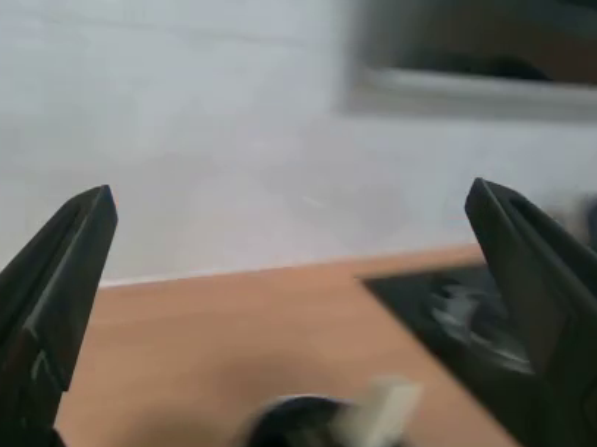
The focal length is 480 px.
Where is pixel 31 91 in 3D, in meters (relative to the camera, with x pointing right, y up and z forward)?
(-0.334, 0.166, 0.565)

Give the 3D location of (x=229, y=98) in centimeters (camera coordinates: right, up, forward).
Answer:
(-10.4, 18.7, 70.3)

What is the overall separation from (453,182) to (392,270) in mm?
244

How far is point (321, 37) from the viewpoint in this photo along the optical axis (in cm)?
72.6

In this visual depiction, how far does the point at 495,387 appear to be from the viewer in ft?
2.249

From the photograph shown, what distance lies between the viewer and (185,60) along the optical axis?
0.641m

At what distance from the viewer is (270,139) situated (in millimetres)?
775

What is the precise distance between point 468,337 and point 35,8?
75.0 centimetres

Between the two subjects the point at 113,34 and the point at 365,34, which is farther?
the point at 365,34

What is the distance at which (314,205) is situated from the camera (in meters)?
0.902

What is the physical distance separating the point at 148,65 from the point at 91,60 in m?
0.073

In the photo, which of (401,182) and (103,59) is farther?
(401,182)

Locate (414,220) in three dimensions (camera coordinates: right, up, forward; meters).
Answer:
(0.246, 0.008, 1.054)

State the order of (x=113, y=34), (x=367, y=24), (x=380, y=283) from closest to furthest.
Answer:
(x=113, y=34) < (x=367, y=24) < (x=380, y=283)

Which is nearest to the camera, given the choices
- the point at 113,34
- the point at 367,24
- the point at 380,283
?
the point at 113,34

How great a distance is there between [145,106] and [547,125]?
0.865 m

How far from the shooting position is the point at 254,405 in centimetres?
60.4

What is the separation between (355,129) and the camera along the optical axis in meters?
0.851

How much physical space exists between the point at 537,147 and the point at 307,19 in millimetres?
662

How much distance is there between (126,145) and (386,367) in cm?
50.3

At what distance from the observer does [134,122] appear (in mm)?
648

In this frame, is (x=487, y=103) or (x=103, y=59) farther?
(x=487, y=103)

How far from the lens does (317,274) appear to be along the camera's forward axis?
914 mm
